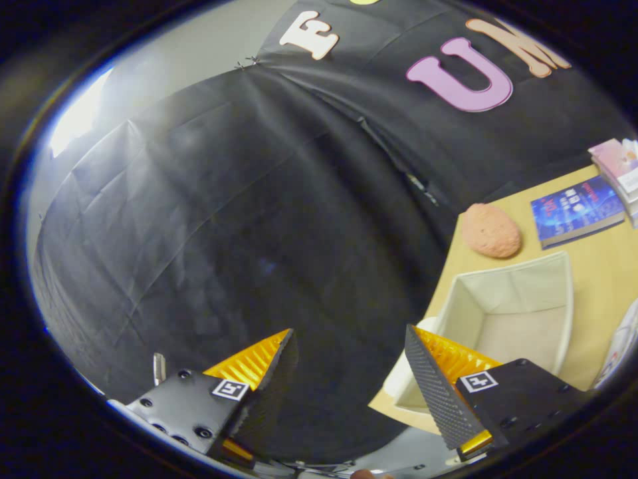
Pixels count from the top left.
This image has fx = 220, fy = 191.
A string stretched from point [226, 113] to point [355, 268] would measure 776 mm.
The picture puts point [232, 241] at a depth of 542 mm.
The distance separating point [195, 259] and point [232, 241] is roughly 117 mm.
